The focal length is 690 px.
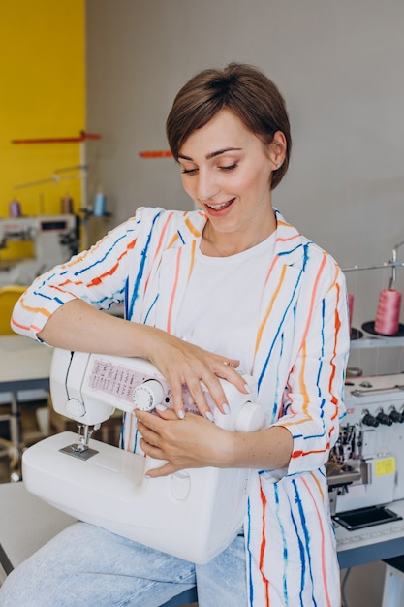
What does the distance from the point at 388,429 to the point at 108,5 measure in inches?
158

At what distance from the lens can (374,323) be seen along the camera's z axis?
2.00m

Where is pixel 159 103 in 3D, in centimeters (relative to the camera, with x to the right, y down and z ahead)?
(-24, -114, 392)

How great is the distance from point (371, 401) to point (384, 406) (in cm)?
4

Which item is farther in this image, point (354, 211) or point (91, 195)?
point (91, 195)

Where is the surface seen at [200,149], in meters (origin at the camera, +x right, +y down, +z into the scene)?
(0.00, -0.28, 1.27)

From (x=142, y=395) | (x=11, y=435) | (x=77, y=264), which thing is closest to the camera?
(x=142, y=395)

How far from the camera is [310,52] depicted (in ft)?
8.34

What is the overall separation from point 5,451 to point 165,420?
101 inches

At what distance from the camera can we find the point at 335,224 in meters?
2.48

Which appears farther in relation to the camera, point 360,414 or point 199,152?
point 360,414

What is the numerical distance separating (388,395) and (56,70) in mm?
4412

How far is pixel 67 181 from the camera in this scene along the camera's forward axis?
5.43m

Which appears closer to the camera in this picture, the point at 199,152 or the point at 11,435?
the point at 199,152

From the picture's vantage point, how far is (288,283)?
1338 millimetres

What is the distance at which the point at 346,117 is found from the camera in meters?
2.37

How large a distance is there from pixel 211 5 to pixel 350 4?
3.77ft

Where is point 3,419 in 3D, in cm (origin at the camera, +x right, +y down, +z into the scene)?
(-114, 67, 397)

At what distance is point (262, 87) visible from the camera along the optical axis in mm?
1279

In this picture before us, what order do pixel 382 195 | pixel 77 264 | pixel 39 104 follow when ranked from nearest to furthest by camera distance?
1. pixel 77 264
2. pixel 382 195
3. pixel 39 104

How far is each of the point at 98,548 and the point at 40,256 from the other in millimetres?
3155

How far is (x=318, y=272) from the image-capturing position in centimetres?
134

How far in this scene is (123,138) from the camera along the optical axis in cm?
455
